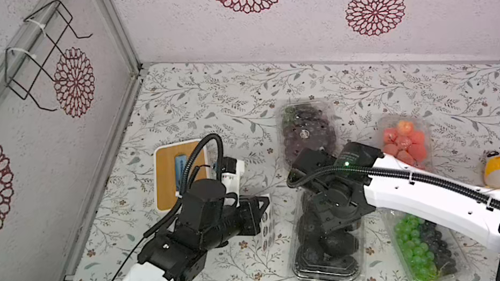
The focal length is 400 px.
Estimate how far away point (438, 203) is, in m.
0.507
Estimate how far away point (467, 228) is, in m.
0.491
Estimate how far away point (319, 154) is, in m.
0.636
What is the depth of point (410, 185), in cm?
52.2
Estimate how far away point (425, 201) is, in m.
0.505
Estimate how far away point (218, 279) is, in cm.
84.0
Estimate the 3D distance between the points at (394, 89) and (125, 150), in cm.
76.3
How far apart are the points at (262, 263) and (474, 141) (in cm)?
62.5
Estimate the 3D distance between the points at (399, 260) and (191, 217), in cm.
45.2
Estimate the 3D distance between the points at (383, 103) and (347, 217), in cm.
49.8
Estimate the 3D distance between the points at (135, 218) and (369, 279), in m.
0.544
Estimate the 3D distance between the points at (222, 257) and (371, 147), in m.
0.482
